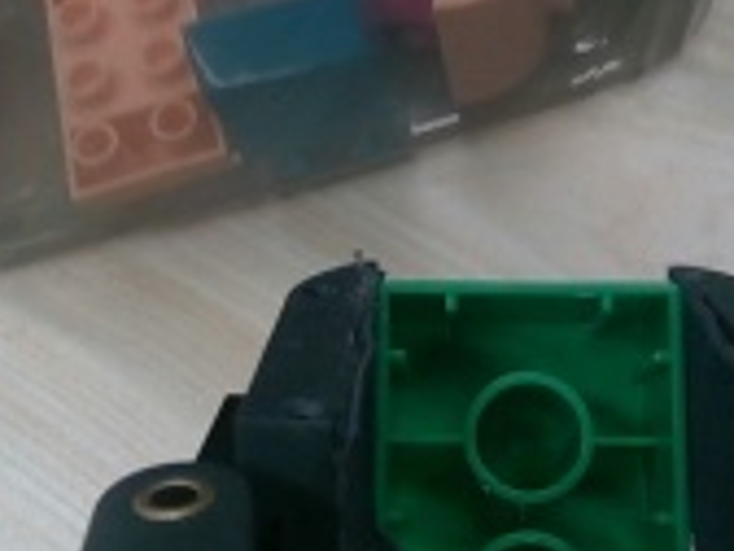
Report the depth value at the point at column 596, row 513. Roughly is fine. 9 cm
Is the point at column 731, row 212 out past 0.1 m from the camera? Yep
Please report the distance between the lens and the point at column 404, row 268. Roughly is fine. 20 cm
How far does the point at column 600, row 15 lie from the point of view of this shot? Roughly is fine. 19 cm
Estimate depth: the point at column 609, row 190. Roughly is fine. 19 cm
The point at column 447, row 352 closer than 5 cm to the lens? Nope
